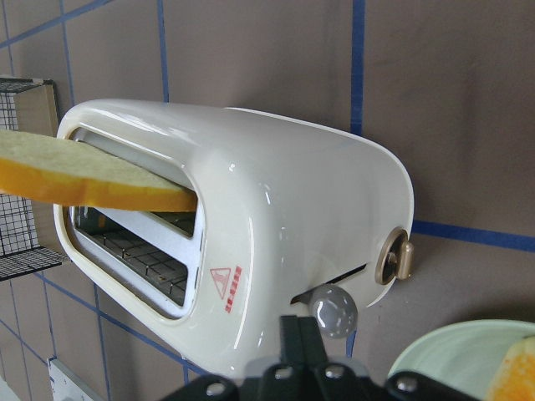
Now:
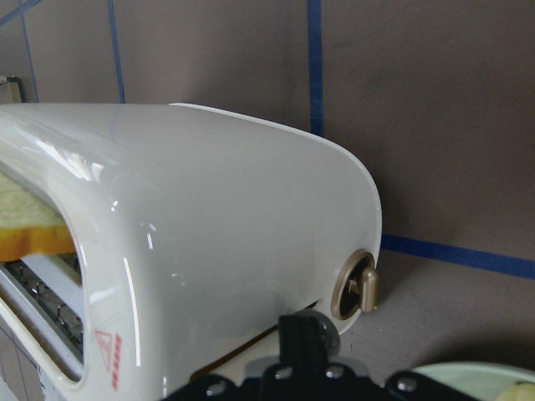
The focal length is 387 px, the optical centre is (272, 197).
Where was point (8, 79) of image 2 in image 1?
[45, 82]
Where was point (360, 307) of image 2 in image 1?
[396, 275]
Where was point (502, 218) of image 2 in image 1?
[513, 204]
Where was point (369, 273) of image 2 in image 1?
[406, 245]
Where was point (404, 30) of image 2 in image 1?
[435, 53]
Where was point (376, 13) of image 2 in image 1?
[412, 39]
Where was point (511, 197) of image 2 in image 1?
[520, 187]
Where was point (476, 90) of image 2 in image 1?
[493, 102]
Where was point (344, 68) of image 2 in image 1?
[383, 81]
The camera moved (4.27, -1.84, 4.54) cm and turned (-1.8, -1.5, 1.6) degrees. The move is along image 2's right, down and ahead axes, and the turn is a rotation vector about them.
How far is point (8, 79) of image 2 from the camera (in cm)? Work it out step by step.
Match in image 1: (45, 82)
Lens distortion: small
Corrected for the turn = (45, 82) rotated by (1.8, 1.5, -1.6) degrees = (53, 77)
Parallax in x = 53 - 8 = 45 px
Pixels from centre = 53 - 272 = -219 px
Depth = (focal length · move right - pixels from centre · move ahead) / parallax = (387 · 4.27 - (-219) · 4.54) / 45 = (1652.49 - (-994.26)) / 45 = 2646.75 / 45 = 58.8 cm
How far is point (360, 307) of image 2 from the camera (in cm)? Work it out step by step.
Match in image 1: (396, 275)
Lens distortion: small
Corrected for the turn = (396, 275) rotated by (1.8, 1.5, -1.6) degrees = (409, 259)
Parallax in x = 409 - 360 = 49 px
Pixels from centre = 409 - 272 = 137 px
Depth = (focal length · move right - pixels from centre · move ahead) / parallax = (387 · 4.27 - 137 · 4.54) / 49 = (1652.49 - 621.98) / 49 = 1030.51 / 49 = 21.0 cm
